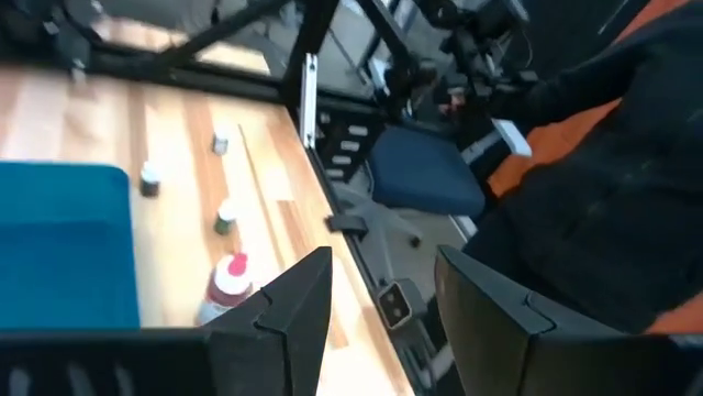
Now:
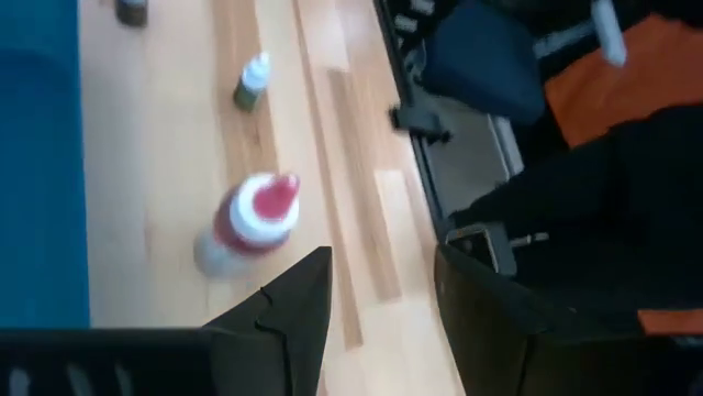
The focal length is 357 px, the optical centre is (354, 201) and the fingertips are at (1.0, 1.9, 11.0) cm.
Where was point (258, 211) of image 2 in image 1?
[231, 273]
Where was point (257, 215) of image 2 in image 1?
[231, 275]
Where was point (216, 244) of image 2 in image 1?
[207, 305]
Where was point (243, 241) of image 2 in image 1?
[223, 294]
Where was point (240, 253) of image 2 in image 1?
[222, 305]
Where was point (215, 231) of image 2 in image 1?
[206, 297]
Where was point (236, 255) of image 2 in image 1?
[220, 307]
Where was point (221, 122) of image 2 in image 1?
[207, 244]
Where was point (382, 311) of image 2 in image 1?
[337, 355]
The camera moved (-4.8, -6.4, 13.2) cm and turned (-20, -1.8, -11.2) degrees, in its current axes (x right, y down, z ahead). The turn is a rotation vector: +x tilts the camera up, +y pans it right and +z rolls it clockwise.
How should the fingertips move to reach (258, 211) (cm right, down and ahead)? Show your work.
Match in image 1: (231, 273)
Lens distortion: small
Without the rotation = (231, 273) rotated by (20, 1.8, 11.2) degrees = (244, 124)
Parallax in y = 124 − 211 = -87 px
Pixels from centre = 124 − 201 = -77 px
Depth = (focal length × move down − pixels from centre × move ahead) ÷ parallax = (357 × (-6.4) − (-77) × 13.2) ÷ (-87) = (-2284.8 − (-1016.4)) ÷ (-87) = -1268.4 ÷ (-87) = 14.6 cm
Right of the camera = (x − centre x) × depth ÷ focal length = (258 − 354) × 14.6 ÷ 357 = -3.9 cm
Down from the camera = (y − centre y) × depth ÷ focal length = (211 − 201) × 14.6 ÷ 357 = 0.4 cm
Offset = (right, down, depth) − fingertips = (-3.9, 0.4, 14.6) − (1.0, 1.9, 11.0) = (-4.9, -1.5, 3.6) cm
Between the fingers? no
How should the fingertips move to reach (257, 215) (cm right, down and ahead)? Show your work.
Match in image 1: (231, 275)
Lens distortion: small
Without the rotation = (231, 275) rotated by (20, 1.8, 11.2) degrees = (244, 126)
Parallax in y = 126 − 215 = -89 px
Pixels from centre = 126 − 201 = -75 px
Depth = (focal length × move down − pixels from centre × move ahead) ÷ parallax = (357 × (-6.4) − (-75) × 13.2) ÷ (-89) = (-2284.8 − (-990)) ÷ (-89) = -1294.8 ÷ (-89) = 14.5 cm
Right of the camera = (x − centre x) × depth ÷ focal length = (257 − 354) × 14.5 ÷ 357 = -3.9 cm
Down from the camera = (y − centre y) × depth ÷ focal length = (215 − 201) × 14.5 ÷ 357 = 0.6 cm
Offset = (right, down, depth) − fingertips = (-3.9, 0.6, 14.5) − (1.0, 1.9, 11.0) = (-4.9, -1.3, 3.5) cm
Between the fingers? no
